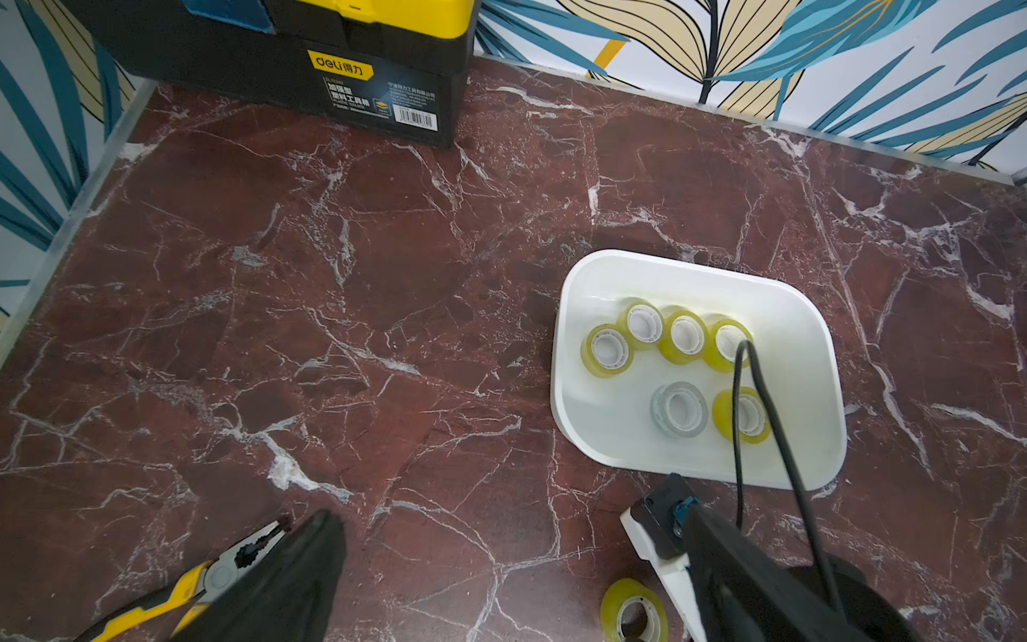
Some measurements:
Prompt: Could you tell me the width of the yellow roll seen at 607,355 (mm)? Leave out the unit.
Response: 48

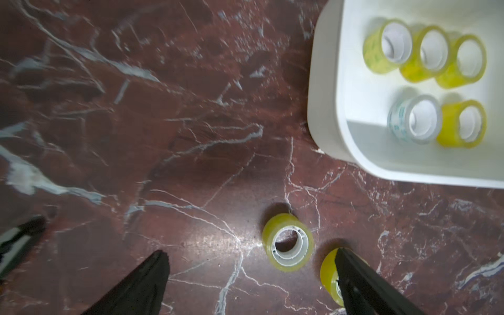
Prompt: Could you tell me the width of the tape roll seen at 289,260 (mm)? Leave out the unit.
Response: 43

